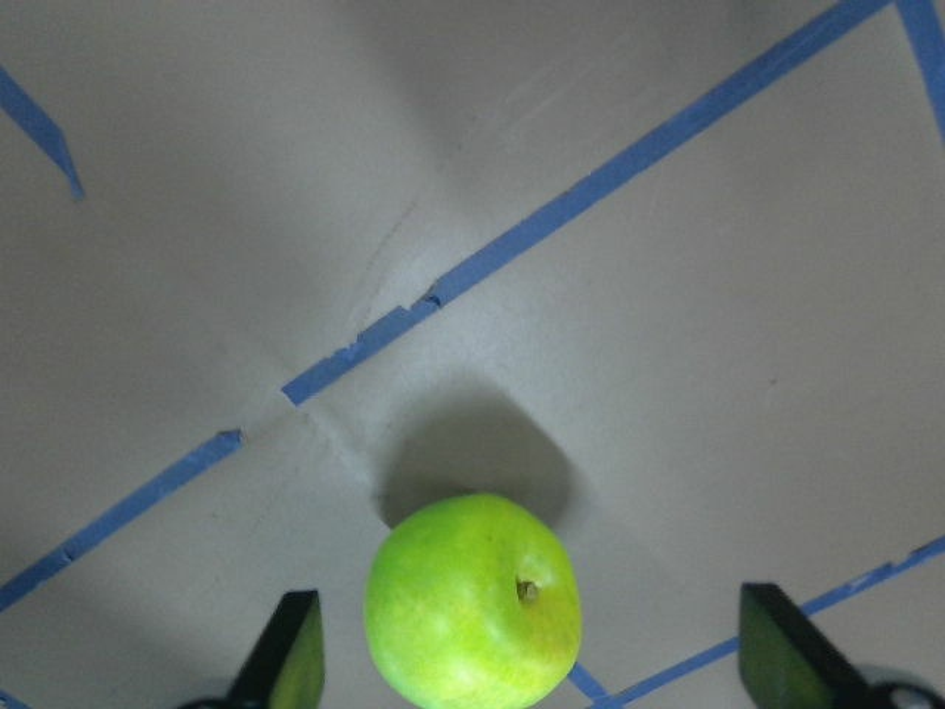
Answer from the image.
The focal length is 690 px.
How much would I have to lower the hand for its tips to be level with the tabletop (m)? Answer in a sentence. The fingertips are 0.116 m off the tabletop.
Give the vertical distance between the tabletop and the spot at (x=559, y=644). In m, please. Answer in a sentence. Relative to the tabletop, the height of the spot at (x=559, y=644) is 0.060 m.
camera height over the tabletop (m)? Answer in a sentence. The camera is 0.232 m above the tabletop.
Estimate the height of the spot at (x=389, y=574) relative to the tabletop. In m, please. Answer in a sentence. Relative to the tabletop, the height of the spot at (x=389, y=574) is 0.044 m.
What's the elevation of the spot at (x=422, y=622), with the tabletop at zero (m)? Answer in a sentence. The spot at (x=422, y=622) is 0.061 m above the tabletop.
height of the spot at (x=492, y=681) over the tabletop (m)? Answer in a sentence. The spot at (x=492, y=681) is 0.072 m above the tabletop.
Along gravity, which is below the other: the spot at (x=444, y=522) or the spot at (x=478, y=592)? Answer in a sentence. The one that's lower is the spot at (x=444, y=522).
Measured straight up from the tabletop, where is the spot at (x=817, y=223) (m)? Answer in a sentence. Relative to the tabletop, the height of the spot at (x=817, y=223) is 0.000 m.
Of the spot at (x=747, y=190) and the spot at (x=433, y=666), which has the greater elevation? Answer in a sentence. Of the spot at (x=747, y=190) and the spot at (x=433, y=666), the spot at (x=433, y=666) is higher.
